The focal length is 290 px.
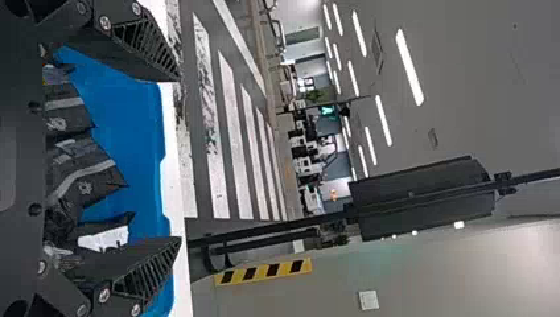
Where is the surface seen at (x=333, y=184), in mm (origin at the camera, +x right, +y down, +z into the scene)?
(1407, 779, 8250)

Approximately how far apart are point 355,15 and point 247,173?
4889mm

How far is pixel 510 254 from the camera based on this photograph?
6.468 feet

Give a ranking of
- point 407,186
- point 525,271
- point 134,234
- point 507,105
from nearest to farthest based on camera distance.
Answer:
point 134,234
point 407,186
point 525,271
point 507,105

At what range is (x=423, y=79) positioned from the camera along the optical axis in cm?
410.4

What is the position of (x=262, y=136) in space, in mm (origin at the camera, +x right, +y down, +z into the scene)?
(-433, -398, 5584)

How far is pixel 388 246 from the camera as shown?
2.198 m

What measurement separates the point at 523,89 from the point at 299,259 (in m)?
2.236

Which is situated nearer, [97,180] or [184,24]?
[97,180]

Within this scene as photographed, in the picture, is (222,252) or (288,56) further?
(288,56)

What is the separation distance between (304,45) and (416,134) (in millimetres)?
4067

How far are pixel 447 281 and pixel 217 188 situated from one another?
2.054m

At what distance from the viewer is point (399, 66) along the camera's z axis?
192.91 inches

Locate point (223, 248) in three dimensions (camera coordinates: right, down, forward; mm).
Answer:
(-504, 765, 2383)

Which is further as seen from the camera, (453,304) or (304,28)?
(304,28)

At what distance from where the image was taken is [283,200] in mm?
6547

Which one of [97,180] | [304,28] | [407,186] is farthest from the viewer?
[304,28]

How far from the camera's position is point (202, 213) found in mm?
2369

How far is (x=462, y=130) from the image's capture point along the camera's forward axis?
3301 mm

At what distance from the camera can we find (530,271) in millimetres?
1930

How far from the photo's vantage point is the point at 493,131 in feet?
9.002

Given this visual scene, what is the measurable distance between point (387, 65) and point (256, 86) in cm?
264.2

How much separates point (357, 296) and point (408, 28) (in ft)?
12.512
